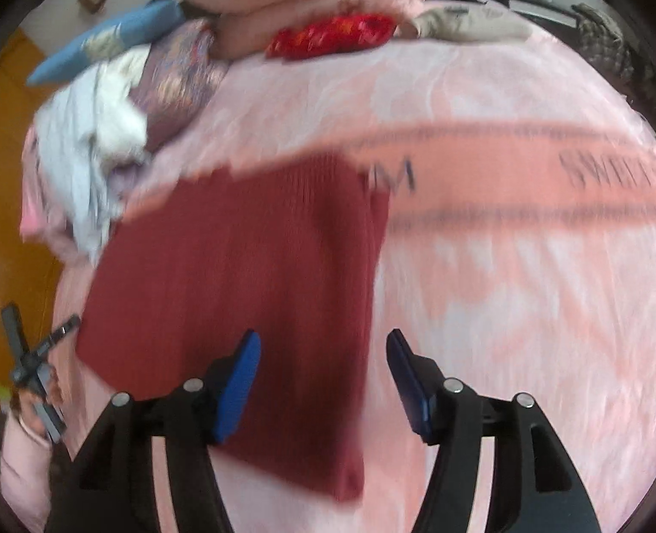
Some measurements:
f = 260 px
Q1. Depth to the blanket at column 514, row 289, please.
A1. About 0.161 metres

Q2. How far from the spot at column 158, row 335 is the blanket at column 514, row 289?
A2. About 0.357 metres

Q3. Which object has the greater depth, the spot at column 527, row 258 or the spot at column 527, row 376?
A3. The spot at column 527, row 258

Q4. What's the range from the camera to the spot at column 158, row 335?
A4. About 0.252 metres

